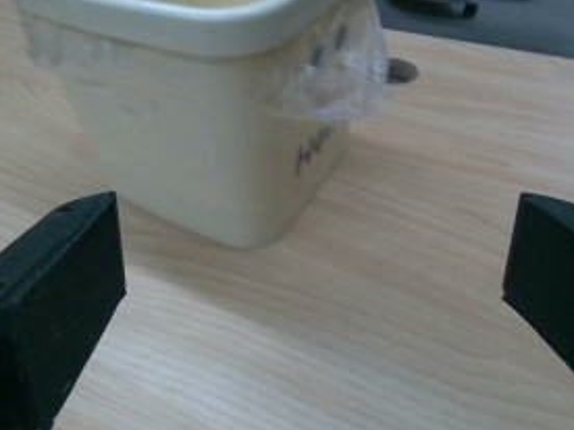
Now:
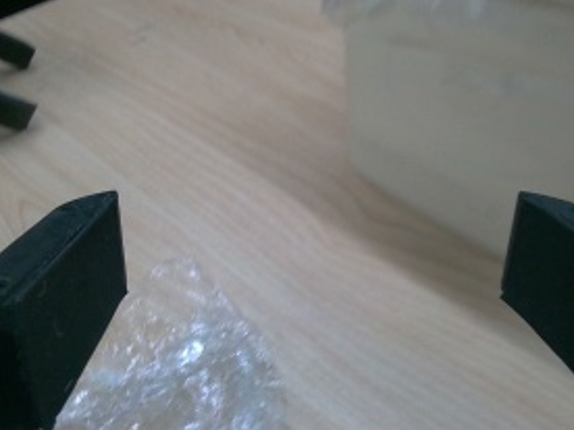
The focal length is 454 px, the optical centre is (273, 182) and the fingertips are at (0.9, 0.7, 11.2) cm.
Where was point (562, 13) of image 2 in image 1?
[153, 53]
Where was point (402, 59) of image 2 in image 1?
[92, 95]
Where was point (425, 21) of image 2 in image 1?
[87, 65]
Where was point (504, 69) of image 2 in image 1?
[147, 96]
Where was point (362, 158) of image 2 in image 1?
[112, 180]
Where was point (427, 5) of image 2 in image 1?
[83, 53]
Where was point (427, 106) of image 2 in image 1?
[124, 131]
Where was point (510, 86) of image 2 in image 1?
[158, 108]
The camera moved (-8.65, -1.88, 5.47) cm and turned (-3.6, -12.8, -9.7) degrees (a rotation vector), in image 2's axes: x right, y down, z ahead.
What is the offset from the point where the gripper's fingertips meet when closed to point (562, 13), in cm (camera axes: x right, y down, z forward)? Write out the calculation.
Match in image 1: (153, 53)
Lens distortion: small
With the camera's turn undone = (153, 53) rotated by (3.6, 12.8, 9.7) degrees = (281, 16)
Parallax in x = 281 - 562 = -281 px
Pixels from centre = 281 - 273 = 8 px
Depth = (focal length × move right - pixels from centre × move ahead) / parallax = (454 × (-8.65) - 8 × 5.47) / (-281) = (-3927.1 - 43.76) / (-281) = -3970.86 / (-281) = 14.1 cm
Right of the camera = (x - centre x) × depth / focal length = (562 - 273) × 14.1 / 454 = 9.0 cm
Down from the camera = (y - centre y) × depth / focal length = (13 - 182) × 14.1 / 454 = -5.2 cm
Offset = (right, down, depth) - fingertips = (9.0, -5.2, 14.1) - (0.9, 0.7, 11.2) = (8.1, -5.9, 2.9) cm
Would the fingertips close on that exact spot? no
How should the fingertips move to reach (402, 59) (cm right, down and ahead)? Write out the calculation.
Match in image 1: (92, 95)
Lens distortion: small
With the camera's turn undone = (92, 95) rotated by (3.6, 12.8, 9.7) degrees = (218, 51)
Parallax in x = 218 - 402 = -184 px
Pixels from centre = 218 - 273 = -55 px
Depth = (focal length × move right - pixels from centre × move ahead) / parallax = (454 × (-8.65) - (-55) × 5.47) / (-184) = (-3927.1 - (-300.85)) / (-184) = -3626.25 / (-184) = 19.7 cm
Right of the camera = (x - centre x) × depth / focal length = (402 - 273) × 19.7 / 454 = 5.6 cm
Down from the camera = (y - centre y) × depth / focal length = (59 - 182) × 19.7 / 454 = -5.3 cm
Offset = (right, down, depth) - fingertips = (5.6, -5.3, 19.7) - (0.9, 0.7, 11.2) = (4.7, -6.0, 8.5) cm
Would the fingertips close on that exact spot? no
